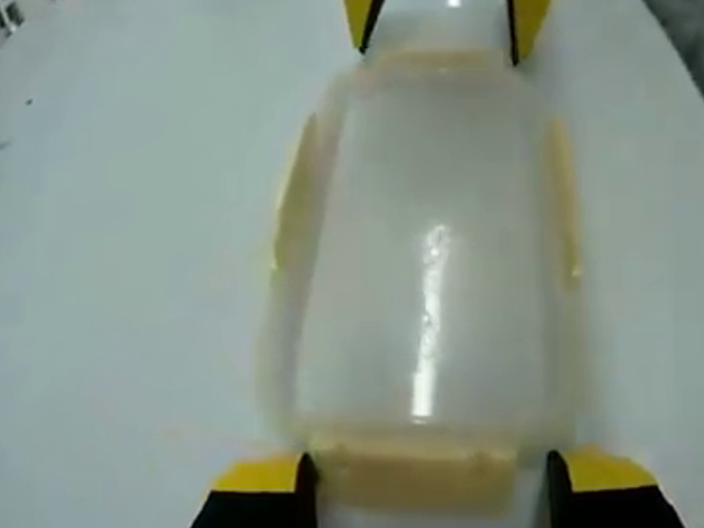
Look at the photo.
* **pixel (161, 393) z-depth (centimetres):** 14.8
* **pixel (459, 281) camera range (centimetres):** 14.5
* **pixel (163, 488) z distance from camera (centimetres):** 13.0
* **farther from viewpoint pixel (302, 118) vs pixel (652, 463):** pixel (302, 118)
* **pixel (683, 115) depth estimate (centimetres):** 16.4
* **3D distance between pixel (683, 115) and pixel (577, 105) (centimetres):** 7.1
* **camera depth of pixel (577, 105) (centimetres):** 17.6
